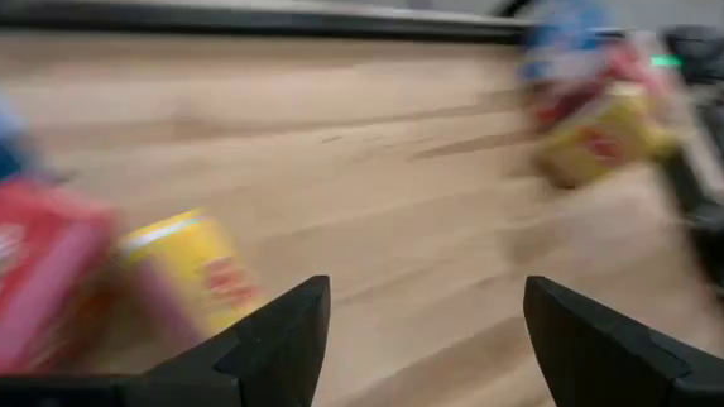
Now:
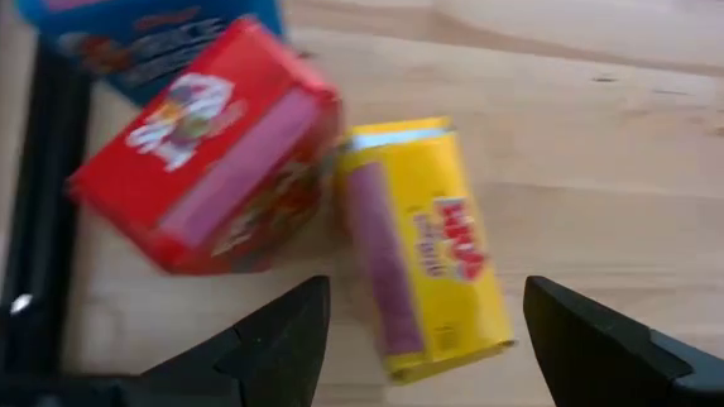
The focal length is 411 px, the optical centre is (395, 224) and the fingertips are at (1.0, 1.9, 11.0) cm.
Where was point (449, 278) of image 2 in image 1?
[224, 311]
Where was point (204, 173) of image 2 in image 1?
[13, 299]
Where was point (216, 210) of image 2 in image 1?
[29, 326]
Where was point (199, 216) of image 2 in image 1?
[14, 335]
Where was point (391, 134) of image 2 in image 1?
[160, 230]
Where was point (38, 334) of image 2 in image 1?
out of view
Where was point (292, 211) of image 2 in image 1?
[96, 311]
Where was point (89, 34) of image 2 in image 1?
out of view
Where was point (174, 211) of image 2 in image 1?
out of view
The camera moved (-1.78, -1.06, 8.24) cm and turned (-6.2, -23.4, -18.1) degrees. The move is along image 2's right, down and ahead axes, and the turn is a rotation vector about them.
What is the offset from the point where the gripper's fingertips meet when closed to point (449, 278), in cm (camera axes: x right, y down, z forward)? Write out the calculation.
In image 1: (224, 311)
Lens distortion: small
Corrected for the turn = (224, 311) rotated by (6.2, 23.4, 18.1) degrees = (390, 234)
Parallax in x = 390 - 449 = -59 px
Pixels from centre = 390 - 395 = -5 px
Depth = (focal length · move right - pixels from centre · move ahead) / parallax = (411 · (-1.78) - (-5) · 8.24) / (-59) = (-731.58 - (-41.2)) / (-59) = -690.38 / (-59) = 11.7 cm
Right of the camera = (x - centre x) · depth / focal length = (449 - 395) · 11.7 / 411 = 1.5 cm
Down from the camera = (y - centre y) · depth / focal length = (278 - 224) · 11.7 / 411 = 1.5 cm
Offset = (right, down, depth) - fingertips = (1.5, 1.5, 11.7) - (1.0, 1.9, 11.0) = (0.5, -0.4, 0.7) cm
If I closed now, would that point be between the fingertips? maybe
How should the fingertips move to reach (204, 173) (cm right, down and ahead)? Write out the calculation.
In image 1: (13, 299)
Lens distortion: too large to triangulate
Estimated depth ≈ 11.5 cm
Right of the camera = (x - centre x) · depth / focal length = (204 - 395) · 11.5 / 411 = -5.3 cm
Down from the camera = (y - centre y) · depth / focal length = (173 - 224) · 11.5 / 411 = -1.4 cm
Offset = (right, down, depth) - fingertips = (-5.3, -1.4, 11.5) - (1.0, 1.9, 11.0) = (-6.3, -3.3, 0.5) cm
If I closed now, would that point be between the fingertips? no
